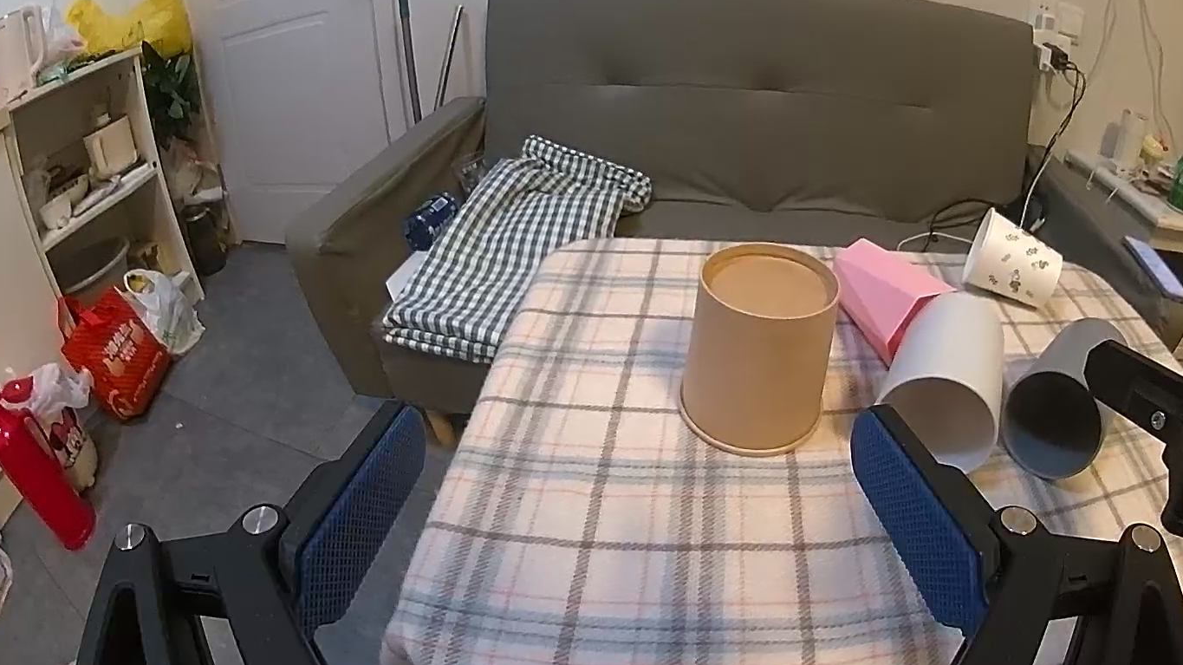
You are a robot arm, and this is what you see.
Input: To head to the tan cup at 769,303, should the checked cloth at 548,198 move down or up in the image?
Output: down
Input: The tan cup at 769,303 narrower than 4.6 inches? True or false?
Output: true
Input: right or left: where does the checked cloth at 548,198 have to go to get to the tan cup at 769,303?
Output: right
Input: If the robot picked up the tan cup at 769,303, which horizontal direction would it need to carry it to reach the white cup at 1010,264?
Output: right
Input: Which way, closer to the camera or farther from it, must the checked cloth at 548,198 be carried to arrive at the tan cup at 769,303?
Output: closer
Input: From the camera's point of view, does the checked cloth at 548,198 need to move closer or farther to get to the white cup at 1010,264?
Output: closer
